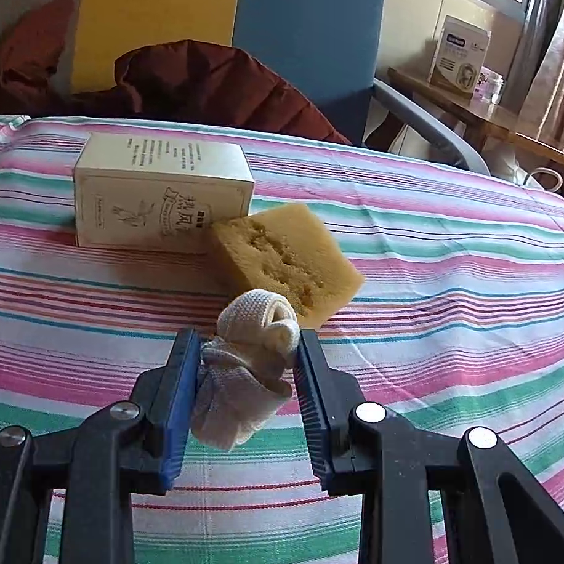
- By the rule that equal-sized things look smaller with distance, which of two equal-sized objects at these positions would seem smallest, the rolled cream sock near 247,363 or the yellow sponge?
- the yellow sponge
- Moving the white box near 459,55 away from the photo's centre by pushing: which side is the pusher on, right or left?
- left
